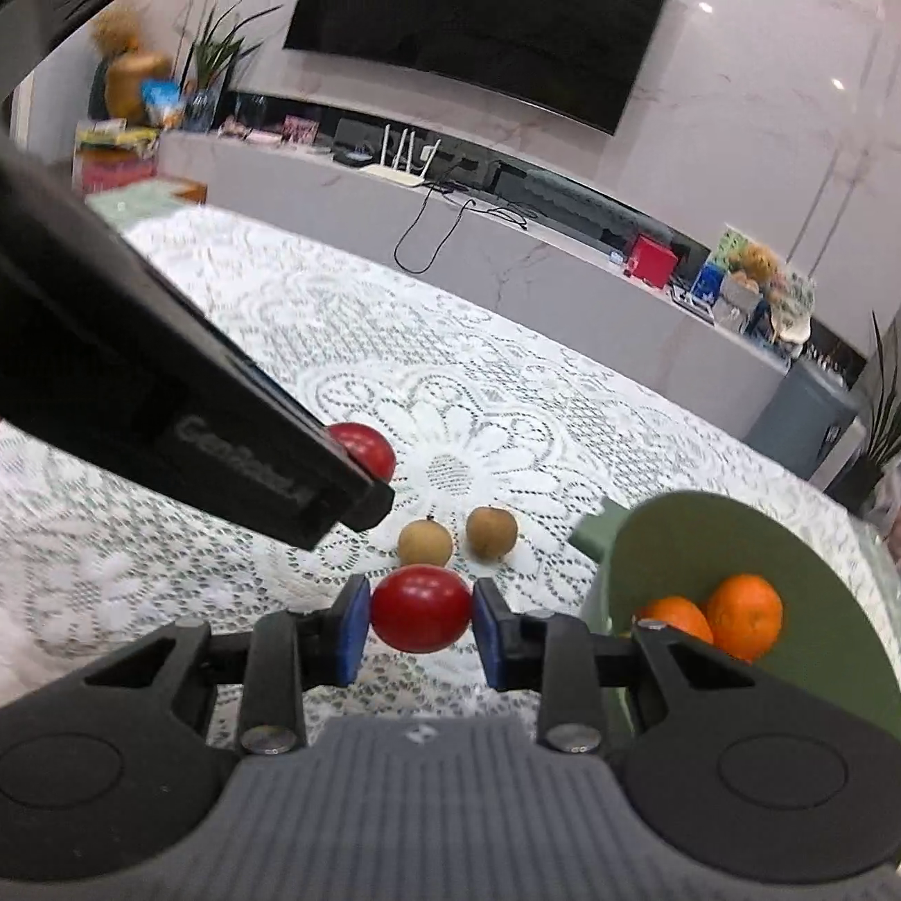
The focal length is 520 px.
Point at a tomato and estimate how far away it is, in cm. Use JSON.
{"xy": [421, 605], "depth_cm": 14.6}
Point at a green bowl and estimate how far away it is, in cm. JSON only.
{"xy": [678, 543], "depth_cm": 23.1}
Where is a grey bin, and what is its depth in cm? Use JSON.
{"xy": [809, 411], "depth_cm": 110.9}
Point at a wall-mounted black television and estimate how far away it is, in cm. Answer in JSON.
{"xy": [570, 57], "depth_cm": 114.9}
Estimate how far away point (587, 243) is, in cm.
154.0
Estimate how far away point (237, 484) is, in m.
0.069
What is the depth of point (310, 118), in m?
1.641
